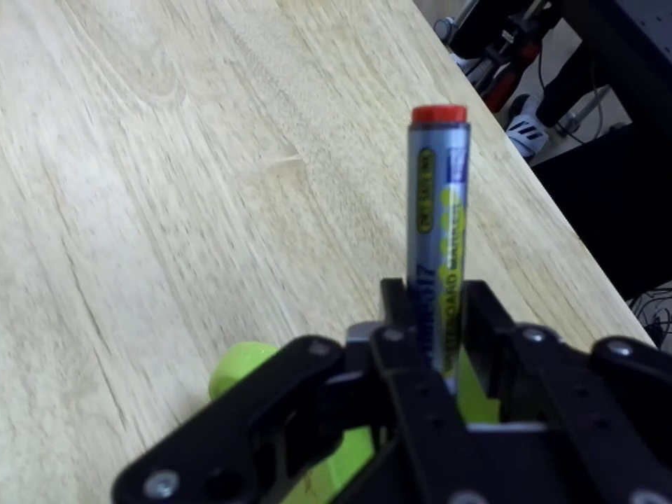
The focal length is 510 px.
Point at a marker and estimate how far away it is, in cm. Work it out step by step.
Location: (437, 217)
Edges: (407, 247), (464, 250)
Apparent size = sqrt((464 - 407)^2 + (250 - 247)^2) = 57 px
Real size: about 1.7 cm
Distance = focal length * real size / apparent size = 510 * 1.7 / 57 = 15.2 cm
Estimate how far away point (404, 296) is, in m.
0.152
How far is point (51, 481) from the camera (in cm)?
21.2
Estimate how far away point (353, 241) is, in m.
0.321
